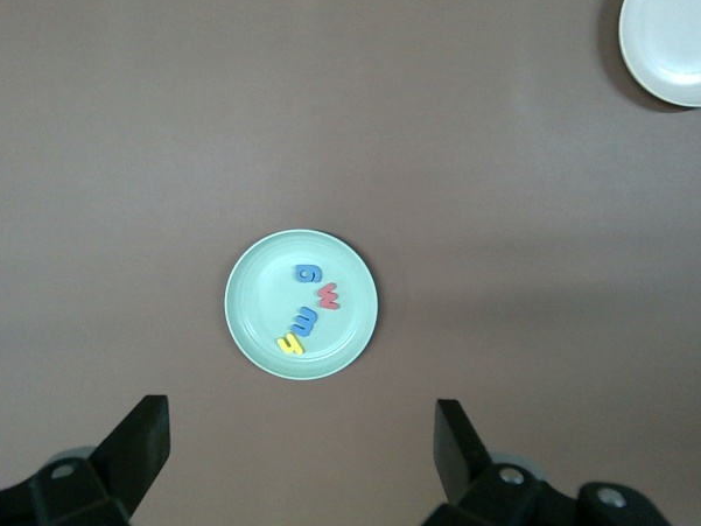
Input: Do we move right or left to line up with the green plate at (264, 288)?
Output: Left.
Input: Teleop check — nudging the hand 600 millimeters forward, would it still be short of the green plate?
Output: No.
